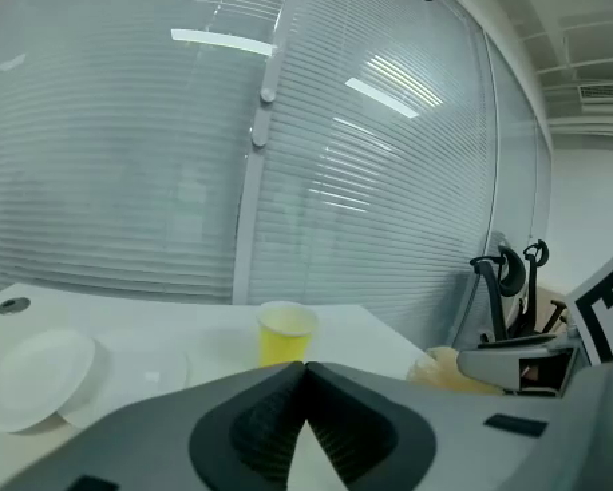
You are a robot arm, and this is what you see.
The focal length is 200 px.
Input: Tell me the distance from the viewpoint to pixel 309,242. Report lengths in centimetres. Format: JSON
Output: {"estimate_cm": 47.2}
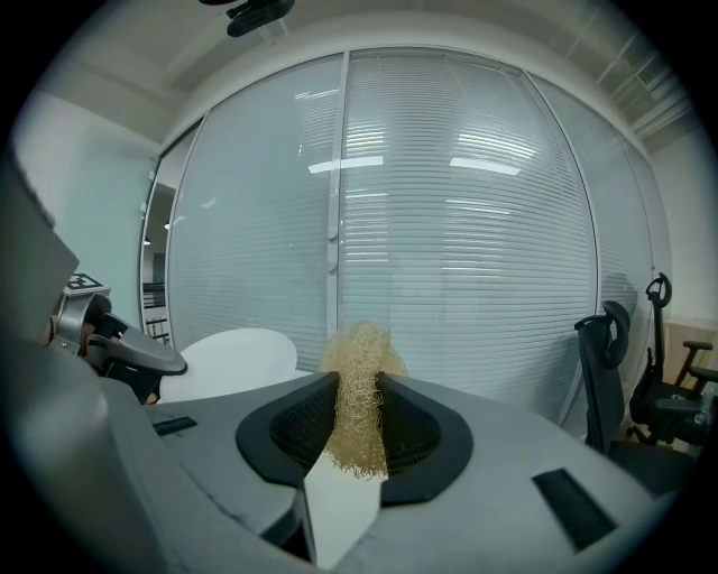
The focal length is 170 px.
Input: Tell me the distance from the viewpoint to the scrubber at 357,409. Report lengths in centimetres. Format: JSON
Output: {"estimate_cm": 9.3}
